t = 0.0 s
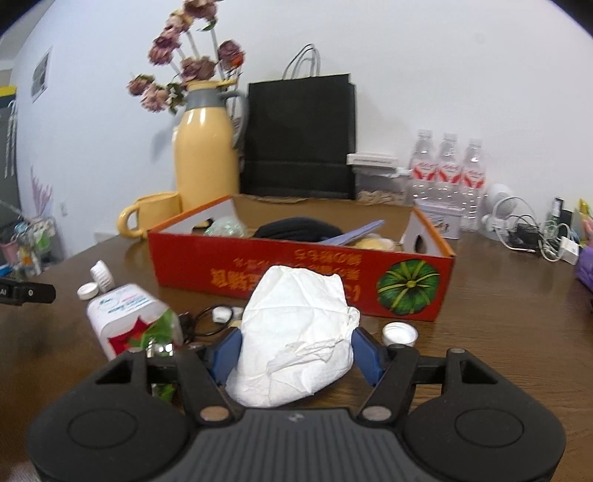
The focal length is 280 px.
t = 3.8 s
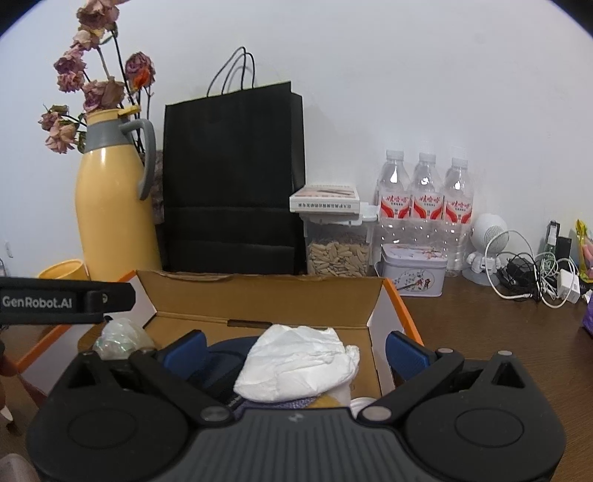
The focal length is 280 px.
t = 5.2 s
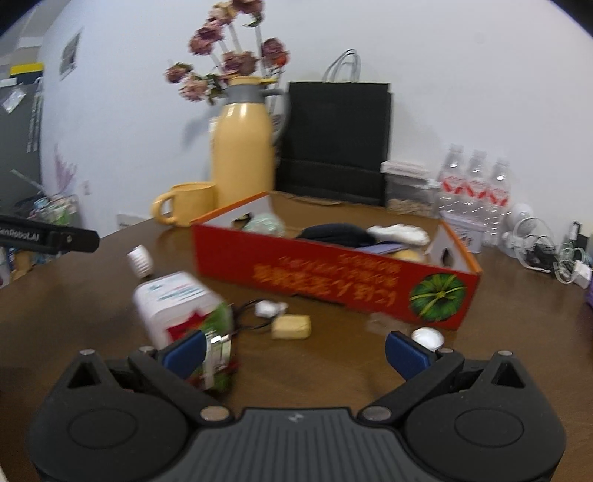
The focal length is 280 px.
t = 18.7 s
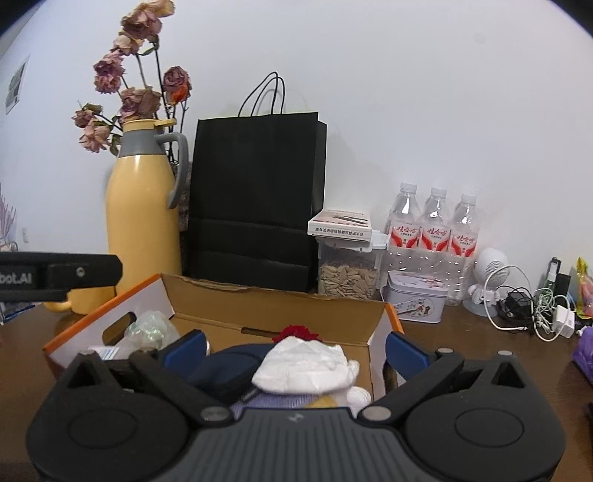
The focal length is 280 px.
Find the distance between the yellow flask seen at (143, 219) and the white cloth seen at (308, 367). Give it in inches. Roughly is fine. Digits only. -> 14
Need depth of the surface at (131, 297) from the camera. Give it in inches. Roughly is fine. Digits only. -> 12
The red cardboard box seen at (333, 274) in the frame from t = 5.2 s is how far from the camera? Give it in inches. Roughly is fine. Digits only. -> 11
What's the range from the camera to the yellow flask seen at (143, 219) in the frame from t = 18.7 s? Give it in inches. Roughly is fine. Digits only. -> 15
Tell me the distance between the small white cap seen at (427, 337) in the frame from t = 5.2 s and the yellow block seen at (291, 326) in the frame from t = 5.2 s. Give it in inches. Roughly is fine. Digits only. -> 5
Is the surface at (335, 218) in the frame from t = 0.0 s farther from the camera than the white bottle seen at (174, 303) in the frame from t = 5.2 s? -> yep
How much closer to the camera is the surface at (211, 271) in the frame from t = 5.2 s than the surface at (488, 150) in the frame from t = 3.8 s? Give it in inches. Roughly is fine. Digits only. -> 3
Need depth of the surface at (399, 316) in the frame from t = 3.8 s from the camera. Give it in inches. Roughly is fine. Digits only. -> 9
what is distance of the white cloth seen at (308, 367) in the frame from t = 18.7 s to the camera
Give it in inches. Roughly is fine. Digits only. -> 8
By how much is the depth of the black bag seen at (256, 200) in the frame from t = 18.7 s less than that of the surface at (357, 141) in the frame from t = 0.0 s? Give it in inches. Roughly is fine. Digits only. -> 6
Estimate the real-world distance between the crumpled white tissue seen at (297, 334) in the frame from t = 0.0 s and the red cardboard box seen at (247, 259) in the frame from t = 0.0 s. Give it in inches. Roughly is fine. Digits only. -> 6
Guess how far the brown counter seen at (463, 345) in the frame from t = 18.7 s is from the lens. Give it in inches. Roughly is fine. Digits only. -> 14
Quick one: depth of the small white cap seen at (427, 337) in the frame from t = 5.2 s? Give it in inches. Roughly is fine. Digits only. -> 9
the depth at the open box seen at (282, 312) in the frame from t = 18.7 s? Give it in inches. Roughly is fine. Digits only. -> 14
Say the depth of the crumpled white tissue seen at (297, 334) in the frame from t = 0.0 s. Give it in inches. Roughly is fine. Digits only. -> 5
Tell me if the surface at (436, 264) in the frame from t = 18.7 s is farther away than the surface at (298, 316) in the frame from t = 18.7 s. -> yep
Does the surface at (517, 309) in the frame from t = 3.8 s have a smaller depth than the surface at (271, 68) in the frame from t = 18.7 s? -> yep
